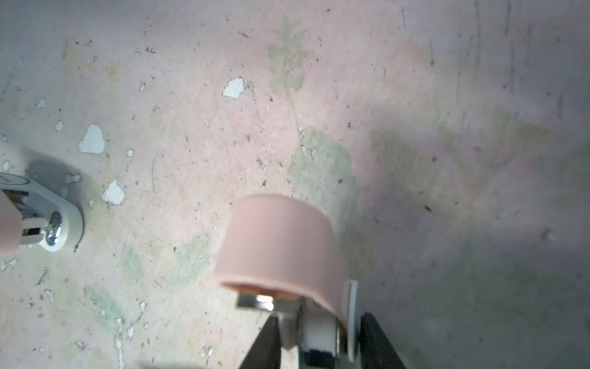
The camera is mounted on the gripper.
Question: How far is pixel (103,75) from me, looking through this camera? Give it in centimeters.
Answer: Looks like 15.8cm.

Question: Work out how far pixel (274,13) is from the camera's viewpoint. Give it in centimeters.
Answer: 12.1cm or so.

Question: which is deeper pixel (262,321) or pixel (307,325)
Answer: Pixel (262,321) is more distant.

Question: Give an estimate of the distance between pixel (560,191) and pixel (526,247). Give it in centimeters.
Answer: The distance is about 2.3cm.

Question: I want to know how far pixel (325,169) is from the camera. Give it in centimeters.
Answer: 10.9cm, roughly.

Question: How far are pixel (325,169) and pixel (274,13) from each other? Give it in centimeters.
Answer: Estimated: 7.7cm.

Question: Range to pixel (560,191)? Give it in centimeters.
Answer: About 7.9cm from the camera.

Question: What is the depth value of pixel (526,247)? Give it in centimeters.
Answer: 8.2cm from the camera.

